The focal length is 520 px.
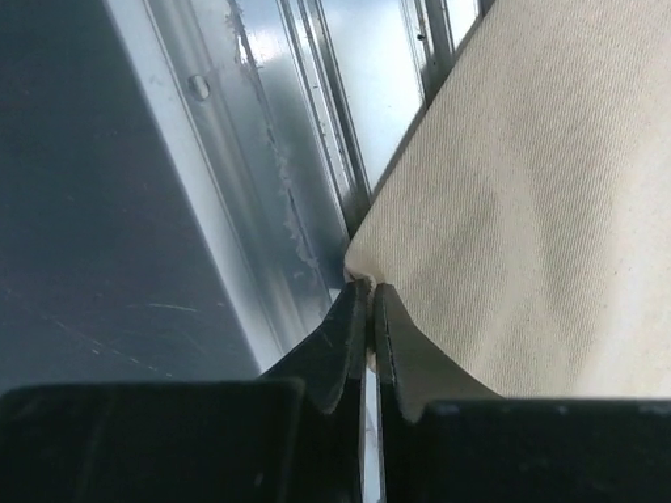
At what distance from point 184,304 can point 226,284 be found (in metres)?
0.014

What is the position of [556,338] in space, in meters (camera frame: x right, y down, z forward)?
(0.068, 0.027, 0.155)

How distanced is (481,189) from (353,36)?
0.173 feet

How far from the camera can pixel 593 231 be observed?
0.466 feet

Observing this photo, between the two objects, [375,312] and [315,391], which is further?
[375,312]

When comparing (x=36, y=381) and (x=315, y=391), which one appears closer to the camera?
(x=315, y=391)

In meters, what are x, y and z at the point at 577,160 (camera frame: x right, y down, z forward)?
(0.066, -0.025, 0.136)

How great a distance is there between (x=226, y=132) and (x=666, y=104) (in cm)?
11.8

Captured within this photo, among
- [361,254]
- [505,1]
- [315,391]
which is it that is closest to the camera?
[315,391]

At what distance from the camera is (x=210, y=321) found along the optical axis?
0.518 feet

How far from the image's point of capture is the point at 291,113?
0.433 ft

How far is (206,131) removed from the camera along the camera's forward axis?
0.439 ft

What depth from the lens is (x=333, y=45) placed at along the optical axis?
0.410 feet

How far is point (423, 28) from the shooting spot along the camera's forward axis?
0.123m

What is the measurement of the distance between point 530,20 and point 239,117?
0.256 feet

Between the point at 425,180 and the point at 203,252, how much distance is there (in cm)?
6.5

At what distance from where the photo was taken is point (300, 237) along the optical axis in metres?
0.146

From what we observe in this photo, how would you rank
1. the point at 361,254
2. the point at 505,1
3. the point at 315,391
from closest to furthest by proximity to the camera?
1. the point at 315,391
2. the point at 505,1
3. the point at 361,254

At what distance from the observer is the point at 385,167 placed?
13.8 cm

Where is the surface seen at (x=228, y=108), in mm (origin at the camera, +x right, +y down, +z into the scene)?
(-27, -36, 131)

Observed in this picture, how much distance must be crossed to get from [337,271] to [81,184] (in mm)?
72

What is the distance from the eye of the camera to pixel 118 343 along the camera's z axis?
0.161 m

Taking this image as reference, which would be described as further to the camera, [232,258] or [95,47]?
[232,258]
